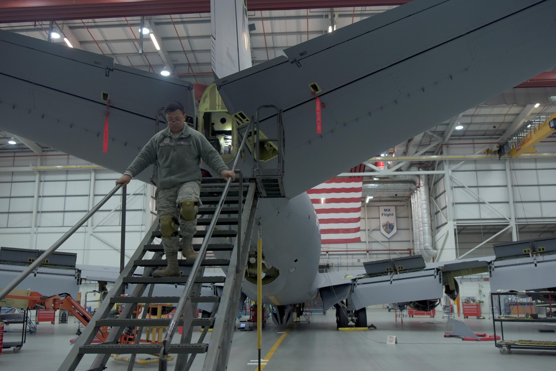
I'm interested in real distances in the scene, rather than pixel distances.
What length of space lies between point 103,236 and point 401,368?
25.3 m

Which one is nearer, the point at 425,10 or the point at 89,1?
the point at 425,10

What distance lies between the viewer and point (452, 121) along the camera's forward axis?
2581 centimetres

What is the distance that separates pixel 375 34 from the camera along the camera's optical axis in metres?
3.75

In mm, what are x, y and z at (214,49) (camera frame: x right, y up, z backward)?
(-812, 1746, -4988)

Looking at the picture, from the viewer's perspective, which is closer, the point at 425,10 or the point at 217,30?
the point at 425,10

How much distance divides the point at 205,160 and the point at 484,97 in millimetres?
2951

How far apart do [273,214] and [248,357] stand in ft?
10.1

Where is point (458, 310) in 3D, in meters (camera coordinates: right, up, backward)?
(10.50, -7.28, -22.59)

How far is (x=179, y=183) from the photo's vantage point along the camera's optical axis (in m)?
3.70

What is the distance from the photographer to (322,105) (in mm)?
4250

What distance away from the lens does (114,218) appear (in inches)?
1085

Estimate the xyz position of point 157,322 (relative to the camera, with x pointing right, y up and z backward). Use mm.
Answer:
(-979, -1111, -3154)

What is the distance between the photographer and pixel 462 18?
3645 mm

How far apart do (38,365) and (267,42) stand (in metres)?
16.8

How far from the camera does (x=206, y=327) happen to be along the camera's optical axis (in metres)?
3.42

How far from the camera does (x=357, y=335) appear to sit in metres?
10.9

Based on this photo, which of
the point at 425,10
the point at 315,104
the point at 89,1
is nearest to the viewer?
the point at 425,10

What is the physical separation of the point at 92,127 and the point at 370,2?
489 inches

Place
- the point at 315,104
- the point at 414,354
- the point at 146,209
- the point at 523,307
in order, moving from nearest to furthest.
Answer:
the point at 315,104 → the point at 414,354 → the point at 523,307 → the point at 146,209

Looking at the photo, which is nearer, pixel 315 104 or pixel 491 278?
pixel 315 104

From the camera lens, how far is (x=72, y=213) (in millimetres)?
27922

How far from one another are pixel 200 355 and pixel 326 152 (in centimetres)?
535
